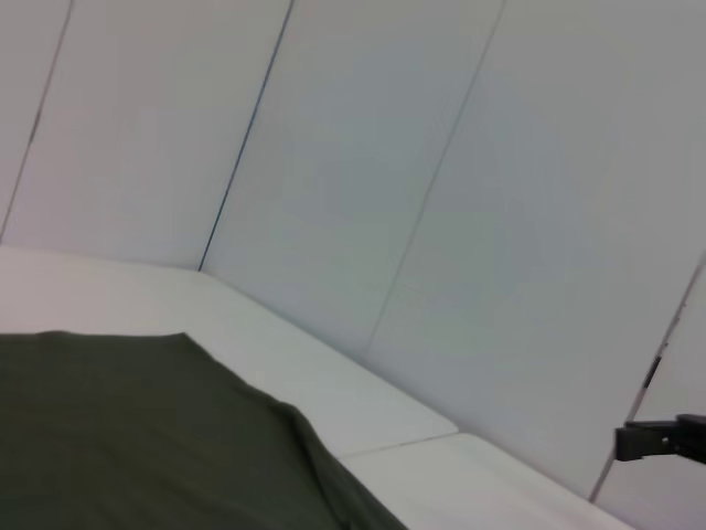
Tell me how far into the scene the surface at (121, 73) sits, measured from the camera.
[1] 38 in [2] 6 in [3] 21 in [4] 11 in
[1] 38 in
Who's farther from the camera here, the surface at (105, 166) or the surface at (607, 435)?
[1] the surface at (607, 435) [2] the surface at (105, 166)
[2] the surface at (105, 166)
How far are the surface at (607, 435) and the surface at (121, 73) from each other?
[1] 116 in [2] 33 in [3] 17 in [4] 61 in
[2] 33 in
Camera-wise, the surface at (119, 237) or the surface at (694, 348), which is closer?
[1] the surface at (119, 237) [2] the surface at (694, 348)
[2] the surface at (694, 348)
